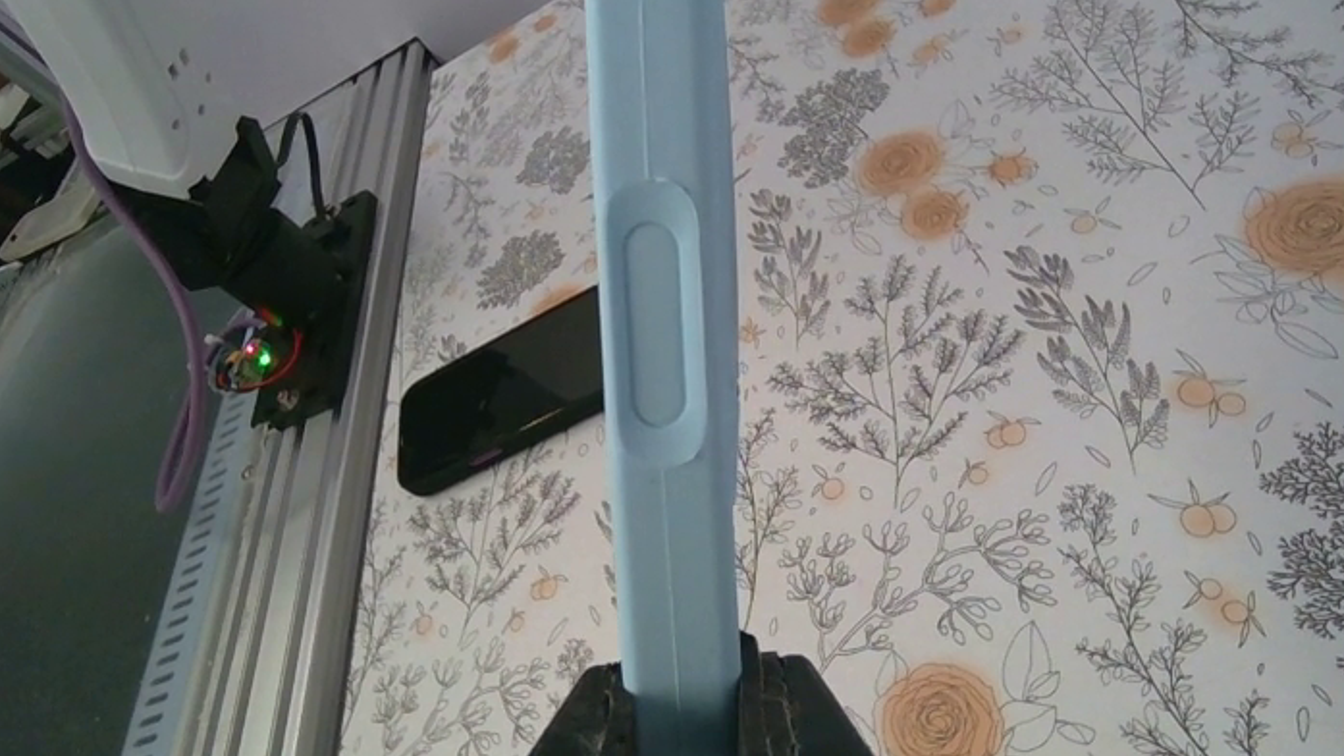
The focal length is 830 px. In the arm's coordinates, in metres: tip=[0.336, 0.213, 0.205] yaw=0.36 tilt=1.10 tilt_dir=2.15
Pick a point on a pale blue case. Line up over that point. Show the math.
Pale blue case: at (658, 76)
Going straight down, the gripper lands at: (699, 710)
Gap right in the image ≈ 0.019 m, after correcting for the viewing angle (in raw pixels, the point is left of the landing spot)
Gap up in the image ≈ 0.041 m
Image right, in the arm's axes = (cos(yaw), sin(yaw)) = (cos(0.36), sin(0.36)) = (0.936, 0.352)
Image up, in the arm's axes = (-sin(yaw), cos(yaw)) = (-0.352, 0.936)
Move = gap right · image right + gap up · image up = 0.019 · (0.936, 0.352) + 0.041 · (-0.352, 0.936) = (0.003, 0.045) m
New position = tip + move = (0.336, 0.213) + (0.003, 0.045) = (0.339, 0.258) m
Distance to move = √(0.003² + 0.045²) = 0.045 m
Already lined up (within 0.02 m)? 0.045 ≥ 0.02, so no
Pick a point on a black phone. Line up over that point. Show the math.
Black phone: at (517, 390)
Going straight down, the gripper lands at: (699, 710)
Gap right in the image ≈ -0.183 m
Gap up in the image ≈ 0.228 m
Image right, in the arm's axes = (cos(yaw), sin(yaw)) = (cos(0.36), sin(0.36)) = (0.936, 0.352)
Image up, in the arm's axes = (-sin(yaw), cos(yaw)) = (-0.352, 0.936)
Move = gap right · image right + gap up · image up = -0.183 · (0.936, 0.352) + 0.228 · (-0.352, 0.936) = (-0.252, 0.149) m
New position = tip + move = (0.336, 0.213) + (-0.252, 0.149) = (0.084, 0.362) m
Distance to move = √((-0.252)² + 0.149²) = 0.293 m
Already lined up (within 0.02 m)? 0.293 ≥ 0.02, so no
